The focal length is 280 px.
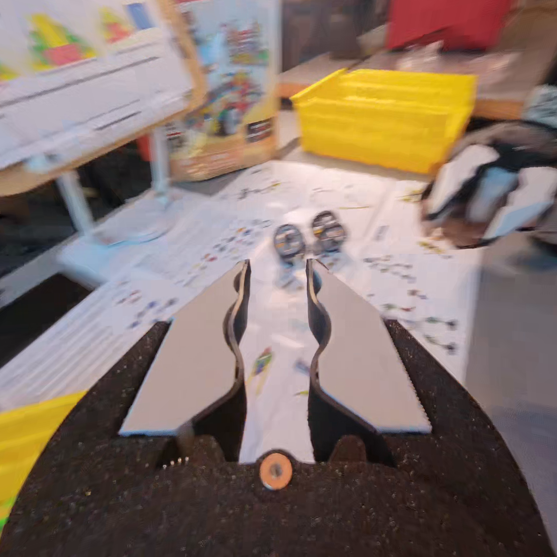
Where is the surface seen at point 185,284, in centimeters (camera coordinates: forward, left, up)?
(37.5, 12.3, -1.0)

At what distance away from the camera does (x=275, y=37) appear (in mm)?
489

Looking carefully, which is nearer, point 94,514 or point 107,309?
point 94,514

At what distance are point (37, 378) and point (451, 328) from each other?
439 millimetres

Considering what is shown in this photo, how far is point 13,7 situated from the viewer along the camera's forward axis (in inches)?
10.81

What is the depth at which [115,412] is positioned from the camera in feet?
0.21

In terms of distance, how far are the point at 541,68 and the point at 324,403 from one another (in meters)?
1.02

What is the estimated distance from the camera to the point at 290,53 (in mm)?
2893

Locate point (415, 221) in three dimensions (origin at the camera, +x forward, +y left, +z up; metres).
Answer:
(0.428, -0.209, 0.084)

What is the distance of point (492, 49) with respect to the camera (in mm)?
852

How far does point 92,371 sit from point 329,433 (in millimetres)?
308

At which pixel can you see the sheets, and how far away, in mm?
(203, 270), 393 mm

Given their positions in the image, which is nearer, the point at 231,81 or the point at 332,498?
the point at 332,498

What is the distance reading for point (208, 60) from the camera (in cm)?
47.8

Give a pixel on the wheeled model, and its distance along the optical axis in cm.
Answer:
(330, 237), 38.0 cm

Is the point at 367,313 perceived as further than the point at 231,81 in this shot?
No

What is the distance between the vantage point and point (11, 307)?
0.37m

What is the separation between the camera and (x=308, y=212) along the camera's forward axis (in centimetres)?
46.8

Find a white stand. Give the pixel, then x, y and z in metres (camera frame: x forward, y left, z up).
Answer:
[76,205], at (0.371, 0.258, 0.092)

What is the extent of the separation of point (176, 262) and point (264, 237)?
131mm

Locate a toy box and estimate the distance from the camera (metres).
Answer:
(228, 85), 0.503 metres
